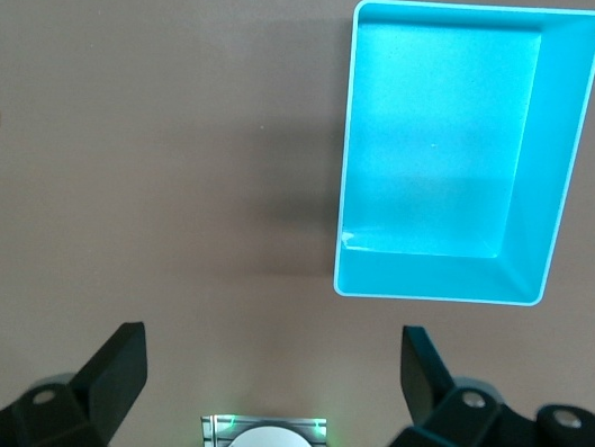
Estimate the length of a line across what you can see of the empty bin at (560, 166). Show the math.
Physical span ~ 25.2 cm
Edge pixels: (344, 144), (573, 161)
Apparent span = sqrt((573 - 344)**2 + (161 - 144)**2) = 230 px
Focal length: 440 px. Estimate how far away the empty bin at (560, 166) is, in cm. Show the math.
Distance from the camera = focal length * physical span / apparent span = 440 * 25.2 / 230 = 48.2 cm
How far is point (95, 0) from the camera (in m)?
0.512
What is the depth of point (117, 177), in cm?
57.3
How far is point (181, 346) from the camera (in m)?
0.643
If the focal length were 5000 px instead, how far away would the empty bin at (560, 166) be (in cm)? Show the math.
Distance from the camera = focal length * physical span / apparent span = 5000 * 25.2 / 230 = 547.8 cm
